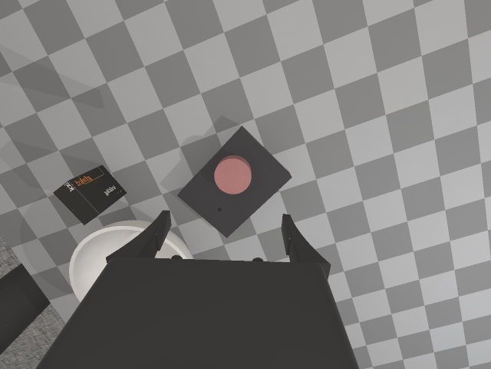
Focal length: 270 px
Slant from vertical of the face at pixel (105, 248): 40 degrees
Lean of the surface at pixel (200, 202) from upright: 90 degrees
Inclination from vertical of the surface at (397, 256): 90 degrees
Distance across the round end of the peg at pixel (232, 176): 4cm
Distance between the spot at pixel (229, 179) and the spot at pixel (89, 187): 13cm
